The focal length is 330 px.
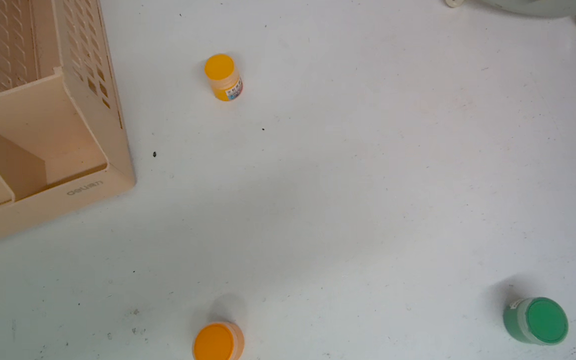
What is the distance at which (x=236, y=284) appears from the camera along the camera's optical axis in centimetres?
30.8

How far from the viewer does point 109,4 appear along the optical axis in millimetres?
452

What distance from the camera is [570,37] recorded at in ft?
1.20

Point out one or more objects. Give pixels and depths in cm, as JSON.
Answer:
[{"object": "orange paint can", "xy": [216, 346], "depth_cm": 25.8}]

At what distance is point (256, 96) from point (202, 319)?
221mm

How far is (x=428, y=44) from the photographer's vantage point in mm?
383

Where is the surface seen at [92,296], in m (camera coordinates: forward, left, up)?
(0.319, 0.176, -0.100)

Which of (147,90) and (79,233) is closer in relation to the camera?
(79,233)

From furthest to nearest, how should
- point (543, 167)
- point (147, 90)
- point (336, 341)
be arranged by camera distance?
point (147, 90)
point (543, 167)
point (336, 341)

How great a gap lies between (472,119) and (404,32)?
0.423ft

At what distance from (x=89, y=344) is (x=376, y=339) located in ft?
0.82

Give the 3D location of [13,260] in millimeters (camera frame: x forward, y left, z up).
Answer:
(340, 257, -73)

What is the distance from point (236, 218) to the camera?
1.088ft

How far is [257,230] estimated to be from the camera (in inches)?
12.78

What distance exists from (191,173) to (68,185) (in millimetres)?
102

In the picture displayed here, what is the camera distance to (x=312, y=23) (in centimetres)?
41.3

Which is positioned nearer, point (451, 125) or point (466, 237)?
point (466, 237)

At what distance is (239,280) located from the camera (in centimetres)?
30.9
